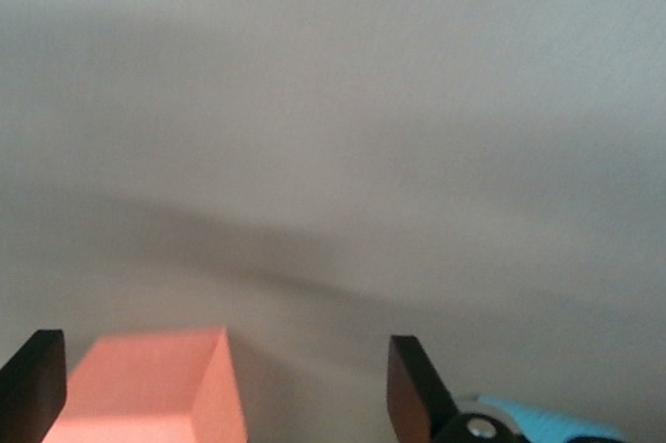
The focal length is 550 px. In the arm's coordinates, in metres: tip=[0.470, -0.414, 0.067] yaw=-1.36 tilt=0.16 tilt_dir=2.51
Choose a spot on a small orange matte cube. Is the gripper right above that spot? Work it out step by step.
Small orange matte cube: at (145, 411)
Spot straight below the gripper: (259, 265)
Gap right in the picture ~ -0.035 m
Gap up in the picture ~ -0.036 m
Picture right, in the arm's axes = (cos(yaw), sin(yaw)) = (cos(-1.36), sin(-1.36)) = (0.209, -0.978)
Picture up, in the arm's axes = (-sin(yaw), cos(yaw)) = (0.978, 0.209)
Move = gap right * picture right + gap up * picture up = -0.035 * (0.209, -0.978) + (-0.036) * (0.978, 0.209) = (-0.043, 0.027) m
Target = tip + move = (0.470, -0.414) + (-0.043, 0.027) = (0.427, -0.387) m
Length of the move = sqrt((-0.043)**2 + 0.027**2) = 0.051 m
Lined up (within 0.02 m)? 0.051 >= 0.02, so no
